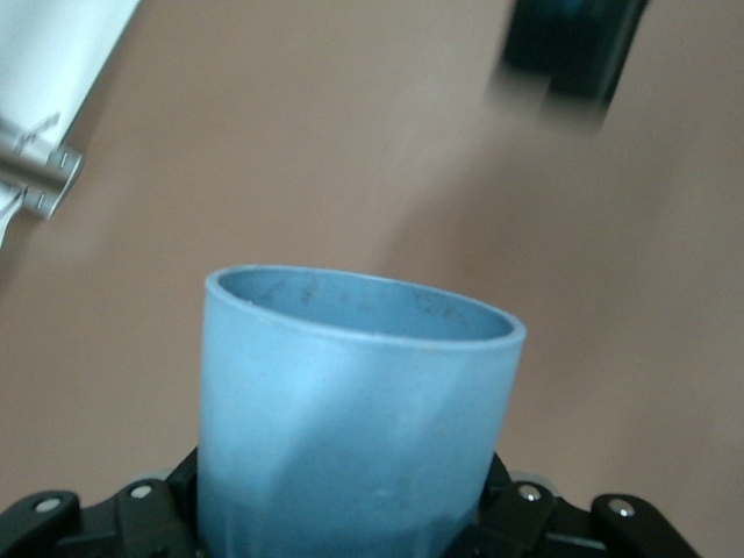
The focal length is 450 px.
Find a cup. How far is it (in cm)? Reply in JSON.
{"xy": [355, 390], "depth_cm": 9.3}
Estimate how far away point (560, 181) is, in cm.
52.2
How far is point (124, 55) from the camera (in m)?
0.558
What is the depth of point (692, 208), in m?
0.513
